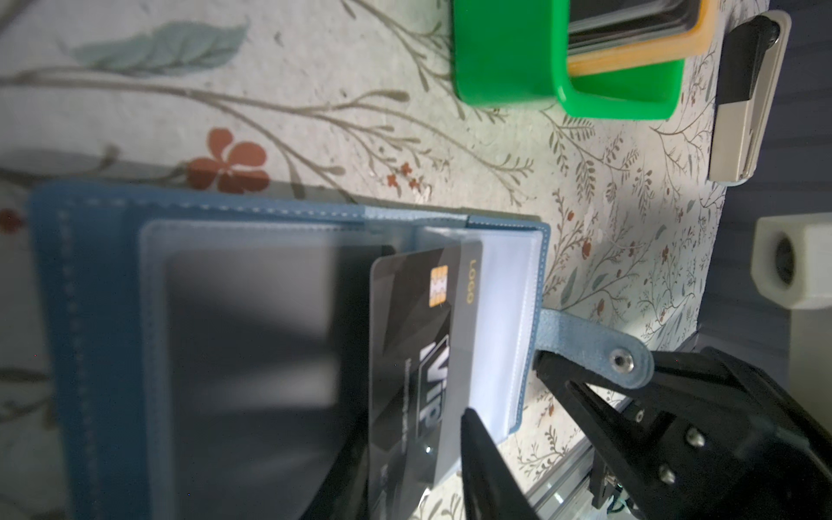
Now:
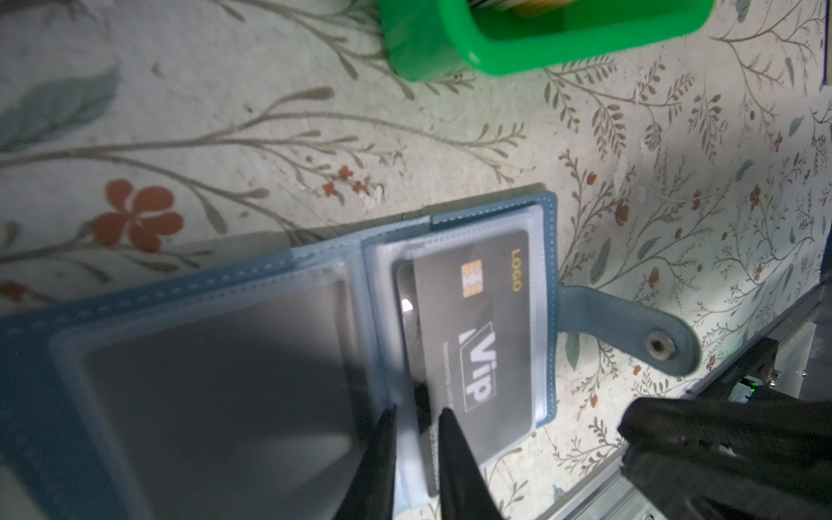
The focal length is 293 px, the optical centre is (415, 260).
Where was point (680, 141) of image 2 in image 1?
[626, 200]
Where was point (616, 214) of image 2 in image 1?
[582, 249]
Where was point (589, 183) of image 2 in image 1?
[568, 220]
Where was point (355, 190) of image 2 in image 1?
[410, 186]
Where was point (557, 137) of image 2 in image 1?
[553, 176]
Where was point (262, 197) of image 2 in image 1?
[339, 175]
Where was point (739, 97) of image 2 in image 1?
[662, 176]
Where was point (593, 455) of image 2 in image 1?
[545, 462]
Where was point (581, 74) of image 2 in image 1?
[573, 131]
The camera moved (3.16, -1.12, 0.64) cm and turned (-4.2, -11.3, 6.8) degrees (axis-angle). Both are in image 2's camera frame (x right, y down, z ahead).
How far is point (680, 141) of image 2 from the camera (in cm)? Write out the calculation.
Match in image 1: (626, 200)
Lens distortion: small
Without the rotation = (626, 200) rotated by (4.2, 11.3, -6.8) degrees = (724, 129)
Disparity in x = 724 - 680 = 44 px
Pixels from centre = 724 - 415 = 309 px
Depth = (focal length * move right - pixels from centre * move ahead) / disparity = (293 * 3.16 - 309 * 0.64) / 44 = (925.88 - 197.76) / 44 = 728.12 / 44 = 16.5 cm
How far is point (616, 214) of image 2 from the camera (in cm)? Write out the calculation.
Match in image 1: (582, 249)
Lens distortion: small
Without the rotation = (582, 249) rotated by (4.2, 11.3, -6.8) degrees = (667, 197)
Disparity in x = 667 - 616 = 51 px
Pixels from centre = 667 - 415 = 252 px
Depth = (focal length * move right - pixels from centre * move ahead) / disparity = (293 * 3.16 - 252 * 0.64) / 51 = (925.88 - 161.28) / 51 = 764.6 / 51 = 15.0 cm
